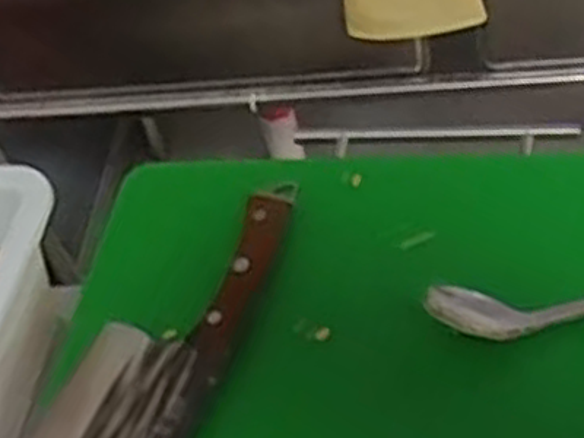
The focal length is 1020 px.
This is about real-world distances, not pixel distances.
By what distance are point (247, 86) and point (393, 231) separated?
56.8 cm

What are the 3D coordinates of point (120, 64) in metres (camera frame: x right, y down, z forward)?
(-0.204, -0.187, 1.262)

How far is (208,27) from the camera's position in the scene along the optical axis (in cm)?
118.9

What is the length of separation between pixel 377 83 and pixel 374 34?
197 millimetres

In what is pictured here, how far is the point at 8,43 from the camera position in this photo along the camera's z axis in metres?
1.223

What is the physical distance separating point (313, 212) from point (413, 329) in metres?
0.107

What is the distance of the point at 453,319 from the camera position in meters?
0.573

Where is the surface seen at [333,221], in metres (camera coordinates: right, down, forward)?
(0.027, 0.001, 0.652)

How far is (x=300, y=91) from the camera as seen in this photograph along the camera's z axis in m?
1.156

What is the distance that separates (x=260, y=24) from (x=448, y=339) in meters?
0.679

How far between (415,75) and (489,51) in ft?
0.305

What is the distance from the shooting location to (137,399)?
1.974 ft

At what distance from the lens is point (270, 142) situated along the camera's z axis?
1586mm

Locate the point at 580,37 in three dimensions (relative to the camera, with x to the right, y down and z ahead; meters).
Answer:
(0.309, -0.195, 1.060)

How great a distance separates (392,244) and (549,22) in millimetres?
510

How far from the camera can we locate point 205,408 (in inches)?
23.17

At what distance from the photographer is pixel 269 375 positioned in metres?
0.595

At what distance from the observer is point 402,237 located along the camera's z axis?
0.640m
